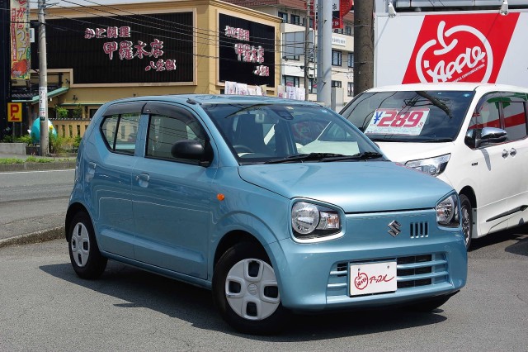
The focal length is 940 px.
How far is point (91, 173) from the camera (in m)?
7.15
